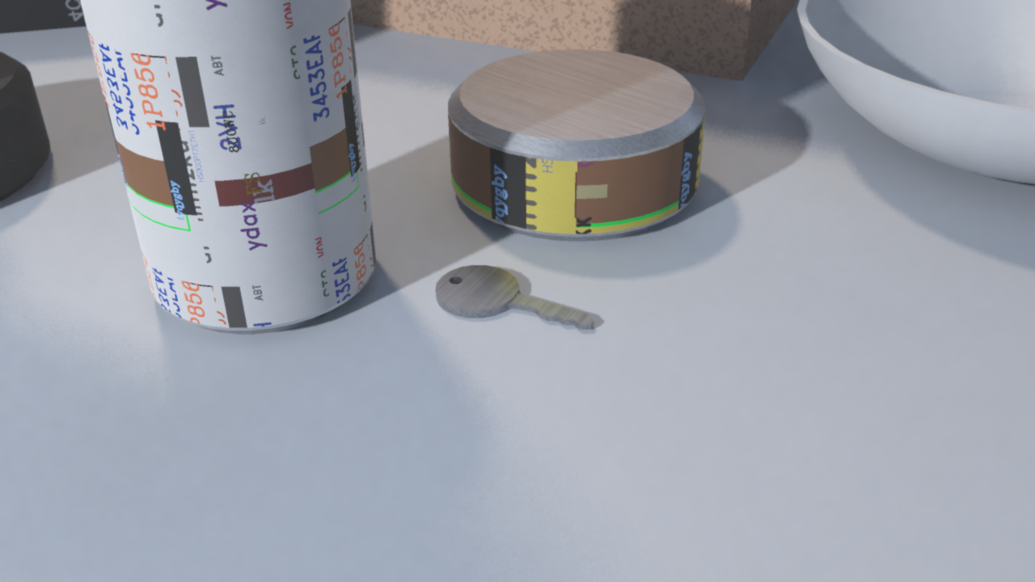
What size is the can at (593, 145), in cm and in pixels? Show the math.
Physical size ≈ 8.1 cm
Edges: (449, 145), (702, 145)
Size in pixels = 702 - 449 = 253 px
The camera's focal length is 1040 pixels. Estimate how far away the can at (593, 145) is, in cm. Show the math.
Depth = focal length · physical size / size in pixels = 1040 · 8.1 / 253 = 33.3 cm
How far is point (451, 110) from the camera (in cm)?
34.0
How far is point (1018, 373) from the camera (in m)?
0.272
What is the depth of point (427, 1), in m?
0.484
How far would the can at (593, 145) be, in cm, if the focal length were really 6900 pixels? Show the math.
Depth = focal length · physical size / size in pixels = 6900 · 8.1 / 253 = 220.9 cm
